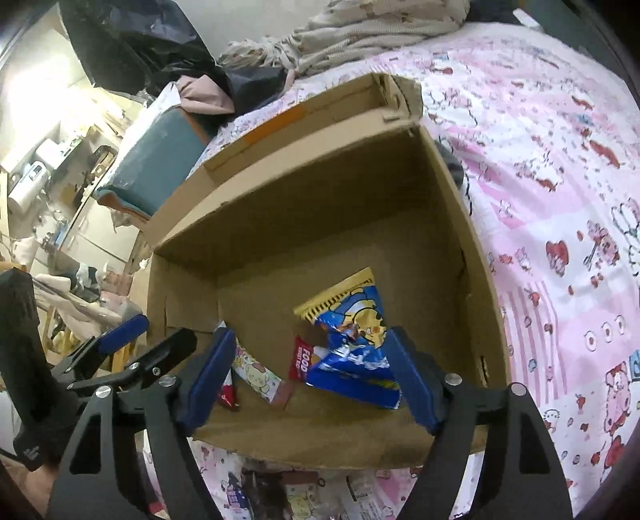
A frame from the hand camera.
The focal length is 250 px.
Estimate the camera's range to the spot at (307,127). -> 29.2 cm.
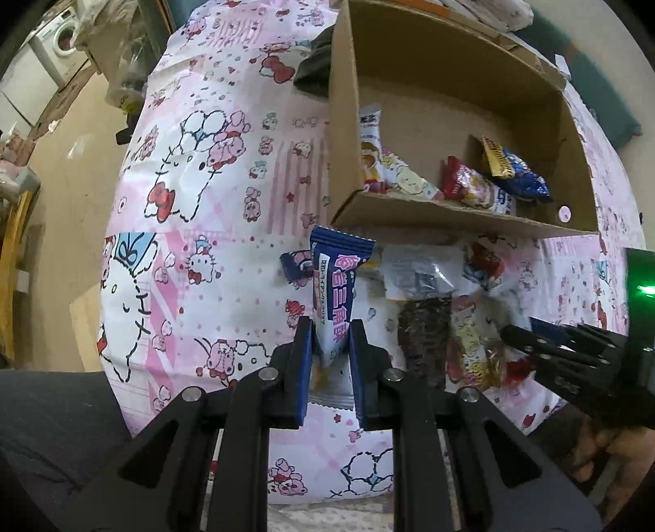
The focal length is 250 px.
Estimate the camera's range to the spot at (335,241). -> 11.5 cm.
